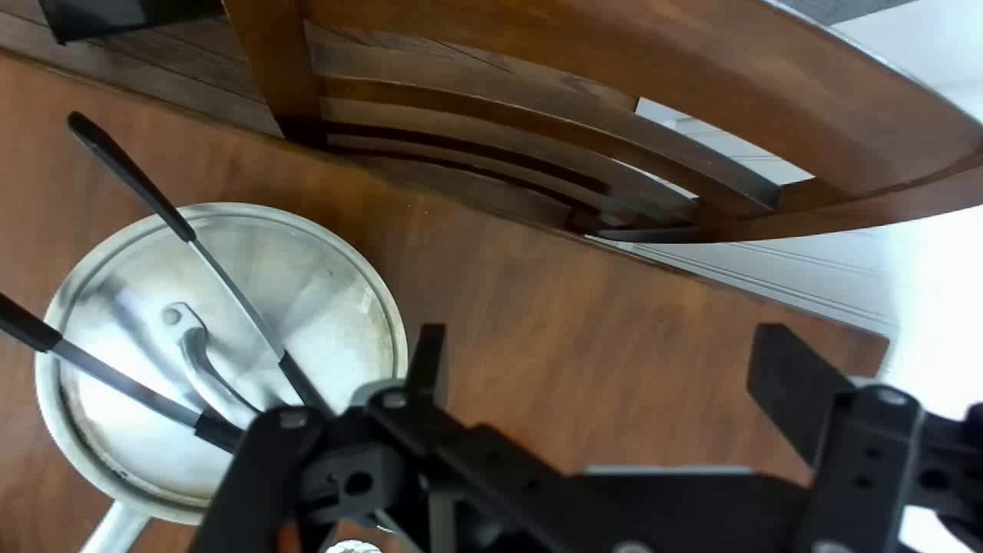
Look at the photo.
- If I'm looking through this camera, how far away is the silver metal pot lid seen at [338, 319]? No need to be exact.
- Around 34 centimetres.
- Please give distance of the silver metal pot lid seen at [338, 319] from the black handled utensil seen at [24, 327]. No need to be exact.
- It's about 15 centimetres.
